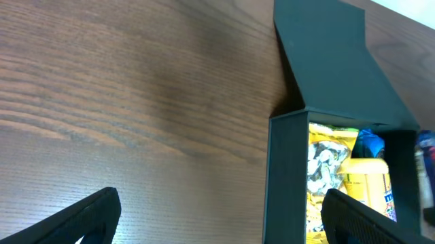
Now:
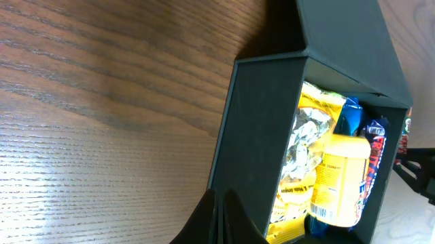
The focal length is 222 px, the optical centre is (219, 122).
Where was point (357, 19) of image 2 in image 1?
[347, 76]
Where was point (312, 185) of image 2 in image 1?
hidden
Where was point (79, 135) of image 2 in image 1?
[171, 159]
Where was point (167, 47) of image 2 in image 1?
[218, 108]
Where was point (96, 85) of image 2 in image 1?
[180, 131]
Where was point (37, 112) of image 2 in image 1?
[152, 146]
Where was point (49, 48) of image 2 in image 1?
[160, 113]
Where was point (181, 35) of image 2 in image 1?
[225, 100]
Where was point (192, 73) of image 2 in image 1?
[233, 122]
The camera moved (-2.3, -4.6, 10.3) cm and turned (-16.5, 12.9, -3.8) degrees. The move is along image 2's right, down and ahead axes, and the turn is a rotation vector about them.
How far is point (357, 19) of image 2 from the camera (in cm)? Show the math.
In image 1: (347, 76)
Lens distortion: small
With the camera's turn undone = (347, 76) rotated by (16.5, -12.9, 3.8) degrees = (300, 19)
Parallax in x = 300 - 357 = -57 px
Pixels from centre = 300 - 219 = 81 px
Depth = (focal length * move right - pixels from centre * move ahead) / parallax = (222 * (-2.3) - 81 * 10.3) / (-57) = (-510.6 - 834.3) / (-57) = -1344.9 / (-57) = 23.6 cm
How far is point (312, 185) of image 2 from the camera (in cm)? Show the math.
In image 1: hidden, so can't triangulate
Estimated depth: about 22.9 cm
